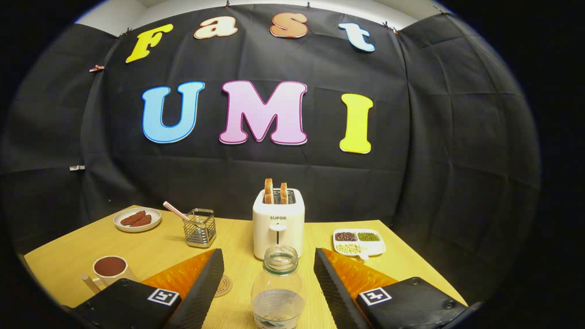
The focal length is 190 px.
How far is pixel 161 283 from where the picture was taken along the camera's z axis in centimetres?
6.6

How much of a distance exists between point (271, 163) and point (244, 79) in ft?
1.393

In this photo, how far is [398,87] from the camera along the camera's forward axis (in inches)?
30.09

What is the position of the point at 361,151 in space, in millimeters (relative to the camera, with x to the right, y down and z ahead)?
(298, -68, 772)

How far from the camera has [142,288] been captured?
49 mm

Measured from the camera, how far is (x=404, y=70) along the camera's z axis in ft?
2.480

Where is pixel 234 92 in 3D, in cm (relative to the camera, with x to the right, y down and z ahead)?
(-22.6, -34.1, 69.2)

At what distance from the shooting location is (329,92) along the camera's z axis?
0.739 meters

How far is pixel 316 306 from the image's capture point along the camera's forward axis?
25.2 cm

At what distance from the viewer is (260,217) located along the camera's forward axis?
1.329 feet

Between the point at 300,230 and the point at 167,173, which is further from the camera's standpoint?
the point at 167,173

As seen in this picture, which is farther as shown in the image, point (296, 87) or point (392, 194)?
point (392, 194)

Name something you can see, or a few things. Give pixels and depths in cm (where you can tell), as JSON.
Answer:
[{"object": "white cup", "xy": [109, 270]}, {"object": "wooden table", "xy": [169, 249], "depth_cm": 39.2}, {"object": "round coaster", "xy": [223, 286]}, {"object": "white toaster", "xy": [278, 229], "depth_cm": 39.4}, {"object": "wire holder", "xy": [200, 228]}, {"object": "clear uncapped plastic bottle", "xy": [276, 296]}]

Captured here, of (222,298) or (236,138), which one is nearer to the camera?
(222,298)

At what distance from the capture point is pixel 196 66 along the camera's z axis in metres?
0.668

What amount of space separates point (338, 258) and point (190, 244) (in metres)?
0.484

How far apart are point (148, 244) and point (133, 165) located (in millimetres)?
536

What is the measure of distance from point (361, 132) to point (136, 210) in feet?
3.388
